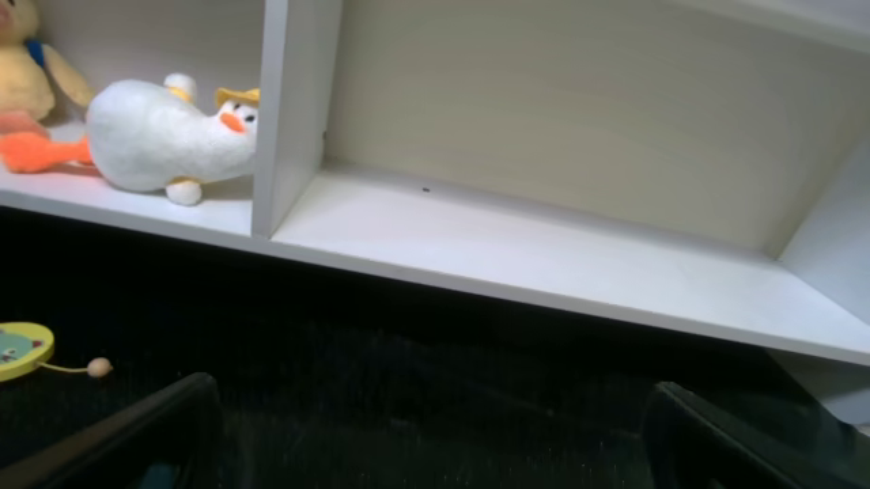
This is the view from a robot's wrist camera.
The distance separating the yellow rattle drum from the fingertips is 12 in.
The distance separating the white duck plush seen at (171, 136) from the fingertips is 10 in.
